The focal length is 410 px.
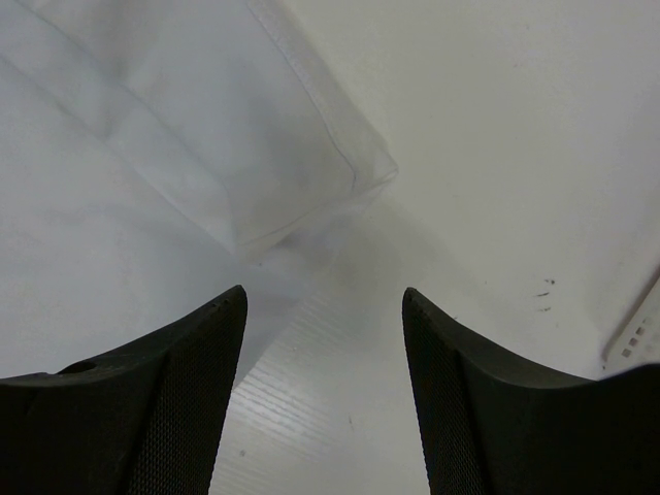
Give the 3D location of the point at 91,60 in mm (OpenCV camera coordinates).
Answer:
(-105, -78, 170)

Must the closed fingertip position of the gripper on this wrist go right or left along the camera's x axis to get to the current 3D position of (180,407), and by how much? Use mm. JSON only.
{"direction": "left", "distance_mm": 29}

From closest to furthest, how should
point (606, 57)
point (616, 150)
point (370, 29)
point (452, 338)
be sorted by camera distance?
point (452, 338), point (370, 29), point (606, 57), point (616, 150)

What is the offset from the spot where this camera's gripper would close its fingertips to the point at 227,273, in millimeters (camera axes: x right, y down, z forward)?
(-54, -4, 66)

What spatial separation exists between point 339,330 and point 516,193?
0.147m

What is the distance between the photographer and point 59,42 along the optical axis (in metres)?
0.165

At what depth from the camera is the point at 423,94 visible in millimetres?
227

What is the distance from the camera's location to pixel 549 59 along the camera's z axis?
0.249 meters

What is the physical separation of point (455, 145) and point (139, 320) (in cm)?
20.1

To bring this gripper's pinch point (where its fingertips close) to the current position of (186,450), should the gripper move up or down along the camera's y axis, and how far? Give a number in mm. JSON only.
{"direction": "down", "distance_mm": 27}

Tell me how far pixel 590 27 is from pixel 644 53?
5.4 cm

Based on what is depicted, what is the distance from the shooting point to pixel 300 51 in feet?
0.650

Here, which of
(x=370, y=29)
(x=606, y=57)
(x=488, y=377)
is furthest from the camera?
(x=606, y=57)

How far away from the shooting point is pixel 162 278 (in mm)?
204

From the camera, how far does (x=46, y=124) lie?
17.0 centimetres

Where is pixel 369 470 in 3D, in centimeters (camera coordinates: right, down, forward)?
(2.2, 16.3, 29.0)

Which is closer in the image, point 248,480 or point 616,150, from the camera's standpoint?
point 248,480

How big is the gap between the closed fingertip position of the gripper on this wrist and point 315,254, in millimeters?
82

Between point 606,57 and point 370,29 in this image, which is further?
point 606,57

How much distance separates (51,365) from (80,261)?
0.183 feet

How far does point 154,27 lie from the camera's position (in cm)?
17.4

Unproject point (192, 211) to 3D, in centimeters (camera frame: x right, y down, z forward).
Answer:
(-7.3, -1.6, 20.0)

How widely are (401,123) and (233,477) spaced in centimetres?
23.8

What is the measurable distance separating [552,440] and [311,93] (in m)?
0.190

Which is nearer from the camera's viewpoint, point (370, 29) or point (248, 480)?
point (370, 29)

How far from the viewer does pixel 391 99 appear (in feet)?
0.725

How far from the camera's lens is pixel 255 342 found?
0.760 ft
